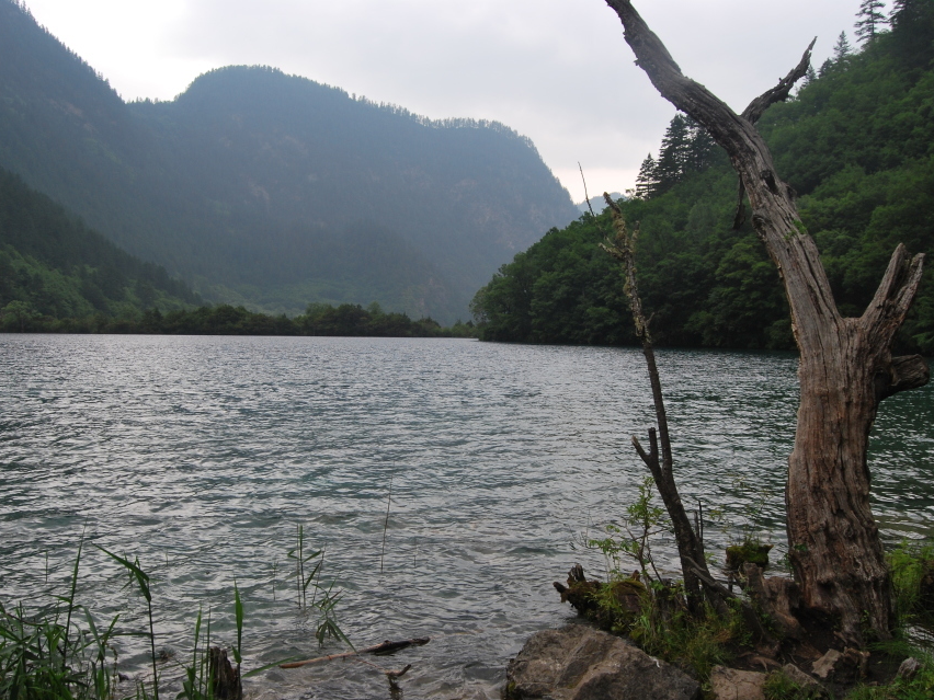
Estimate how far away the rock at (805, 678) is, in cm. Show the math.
Opposite edges: (783, 665), (820, 693)
Actual span ≈ 40.7 cm
Apparent span = √((820 - 783)² + (693 - 665)²) = 46 px
Focal length ≈ 640 px
Depth = focal length × actual span / apparent span = 640 × 40.7 / 46 = 566.3 cm
